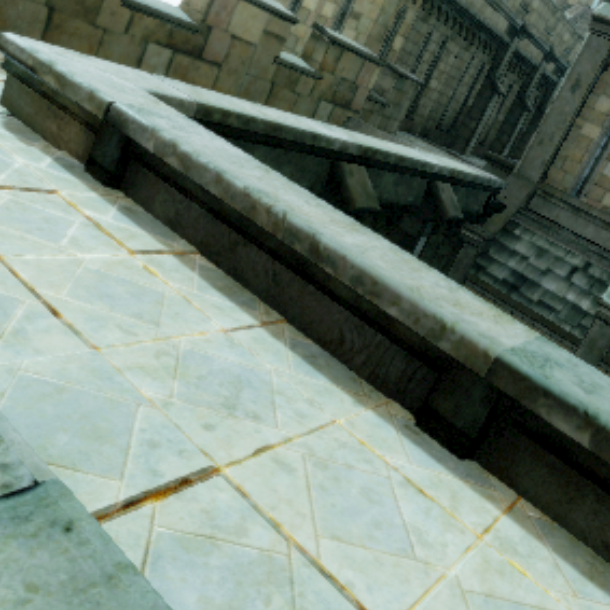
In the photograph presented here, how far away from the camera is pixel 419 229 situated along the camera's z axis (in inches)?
471

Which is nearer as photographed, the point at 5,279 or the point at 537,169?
the point at 5,279

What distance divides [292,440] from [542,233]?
44.2 ft

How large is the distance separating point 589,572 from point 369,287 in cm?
169

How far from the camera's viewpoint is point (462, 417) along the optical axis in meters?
3.59

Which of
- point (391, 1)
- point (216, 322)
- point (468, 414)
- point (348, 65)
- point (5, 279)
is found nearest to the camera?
point (5, 279)

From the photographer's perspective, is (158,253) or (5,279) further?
(158,253)

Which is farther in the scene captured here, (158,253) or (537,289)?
(537,289)

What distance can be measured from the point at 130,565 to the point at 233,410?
1746 mm

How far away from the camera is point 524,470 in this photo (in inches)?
139

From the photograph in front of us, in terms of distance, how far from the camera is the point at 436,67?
19.8 m

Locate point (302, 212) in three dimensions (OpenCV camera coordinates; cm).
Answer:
(-1, -60, 430)

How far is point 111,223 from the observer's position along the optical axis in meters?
4.40

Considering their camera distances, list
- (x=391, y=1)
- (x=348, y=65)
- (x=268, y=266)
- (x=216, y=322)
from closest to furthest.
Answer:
(x=216, y=322), (x=268, y=266), (x=348, y=65), (x=391, y=1)

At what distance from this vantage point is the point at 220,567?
2.30 metres

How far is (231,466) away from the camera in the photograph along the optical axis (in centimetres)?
276

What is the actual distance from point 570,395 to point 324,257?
1493mm

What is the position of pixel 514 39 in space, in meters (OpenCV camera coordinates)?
(6.97, -8.87, 22.00)

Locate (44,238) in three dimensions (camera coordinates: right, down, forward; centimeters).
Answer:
(-144, -39, 383)

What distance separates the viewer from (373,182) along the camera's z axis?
10258mm

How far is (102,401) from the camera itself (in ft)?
8.97

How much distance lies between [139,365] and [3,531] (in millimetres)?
1820

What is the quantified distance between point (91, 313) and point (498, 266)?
1289 centimetres
